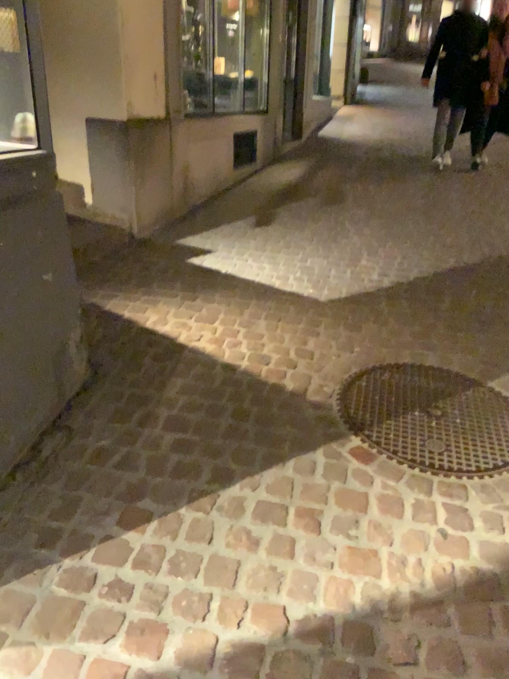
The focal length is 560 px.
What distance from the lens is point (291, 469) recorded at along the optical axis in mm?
1854

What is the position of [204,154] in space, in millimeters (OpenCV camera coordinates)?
(-404, -1458, 4617)

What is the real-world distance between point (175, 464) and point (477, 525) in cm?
95

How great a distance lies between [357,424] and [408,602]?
0.73m

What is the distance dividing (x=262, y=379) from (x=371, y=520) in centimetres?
80

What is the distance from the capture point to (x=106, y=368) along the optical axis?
91.7 inches

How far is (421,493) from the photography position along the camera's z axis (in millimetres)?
1777

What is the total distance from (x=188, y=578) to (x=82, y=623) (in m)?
0.27

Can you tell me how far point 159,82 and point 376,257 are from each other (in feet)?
5.88

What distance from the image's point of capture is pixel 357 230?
3979 millimetres

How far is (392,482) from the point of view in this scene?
182 centimetres

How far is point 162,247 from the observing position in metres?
3.74

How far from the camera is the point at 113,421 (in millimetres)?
2027

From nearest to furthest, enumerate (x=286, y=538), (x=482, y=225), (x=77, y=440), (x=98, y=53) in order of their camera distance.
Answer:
(x=286, y=538)
(x=77, y=440)
(x=98, y=53)
(x=482, y=225)

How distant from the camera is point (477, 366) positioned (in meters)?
2.40

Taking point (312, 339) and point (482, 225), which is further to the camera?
point (482, 225)

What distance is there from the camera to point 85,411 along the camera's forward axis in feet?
6.82

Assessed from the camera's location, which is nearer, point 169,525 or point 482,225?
point 169,525

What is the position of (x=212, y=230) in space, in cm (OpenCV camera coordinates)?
(-29, -72, 400)

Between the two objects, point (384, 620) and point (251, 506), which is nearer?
point (384, 620)

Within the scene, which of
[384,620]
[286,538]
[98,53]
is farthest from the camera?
[98,53]

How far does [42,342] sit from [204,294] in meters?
1.25

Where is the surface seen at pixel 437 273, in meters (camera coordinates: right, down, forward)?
(1.12, -0.36, 3.44)
